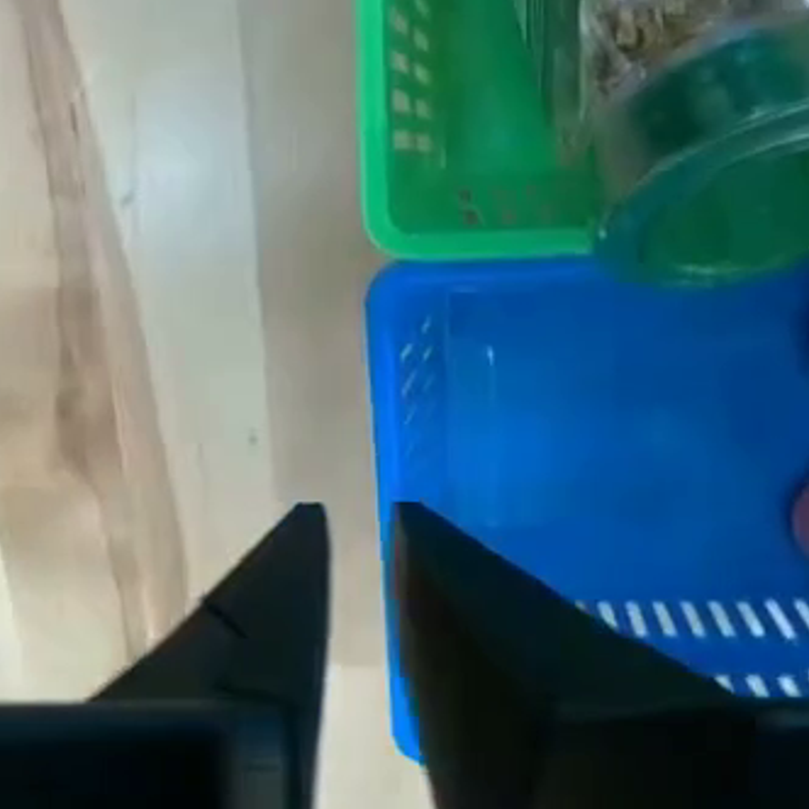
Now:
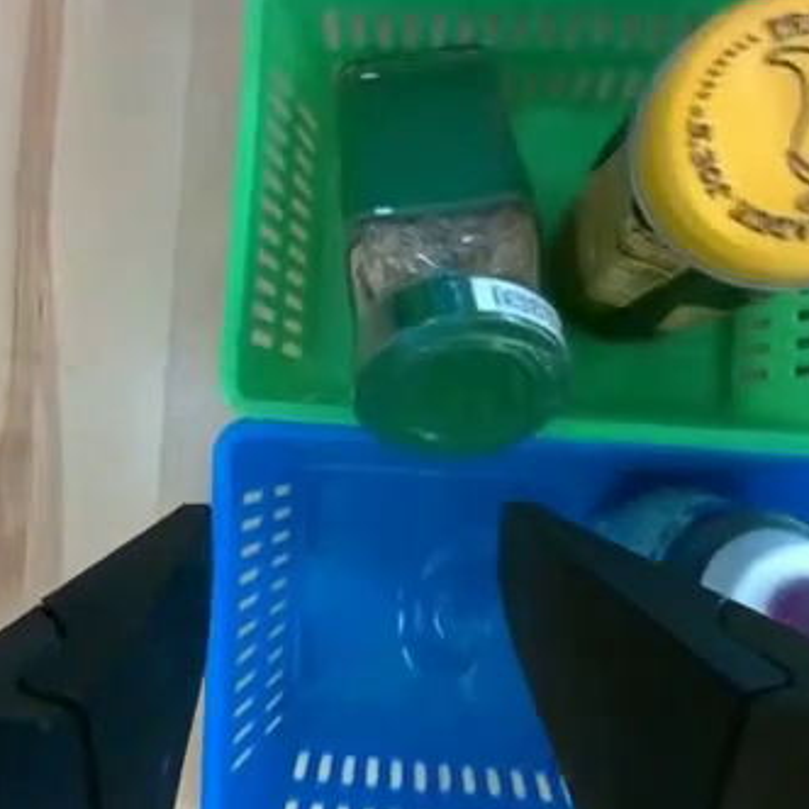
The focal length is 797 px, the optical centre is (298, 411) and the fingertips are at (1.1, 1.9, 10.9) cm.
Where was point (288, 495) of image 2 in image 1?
[429, 334]
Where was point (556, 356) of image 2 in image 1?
out of view
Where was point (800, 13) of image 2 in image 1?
out of view
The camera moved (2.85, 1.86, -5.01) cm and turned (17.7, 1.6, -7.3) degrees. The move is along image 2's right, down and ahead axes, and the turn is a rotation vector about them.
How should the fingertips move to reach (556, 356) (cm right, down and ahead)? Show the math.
Same point in image 1: out of view, so can't triangulate
Depth by eye: about 15.8 cm
Right of the camera = (x - centre x) * depth / focal length = (556 - 298) * 15.8 / 797 = 5.1 cm
Down from the camera = (y - centre y) * depth / focal length = (356 - 411) * 15.8 / 797 = -1.1 cm
Offset = (right, down, depth) - fingertips = (5.1, -1.1, 15.8) - (1.1, 1.9, 10.9) = (4.0, -3.0, 4.9) cm
Would closing now pinch that exact spot? no
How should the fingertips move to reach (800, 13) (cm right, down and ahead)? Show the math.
Same point in image 1: out of view, so can't triangulate
Depth by eye: about 12.9 cm
Right of the camera: about 8.3 cm
Down from the camera: about -6.5 cm
Offset = (right, down, depth) - fingertips = (8.3, -6.5, 12.9) - (1.1, 1.9, 10.9) = (7.2, -8.4, 2.0) cm
Would closing now pinch that exact spot? no
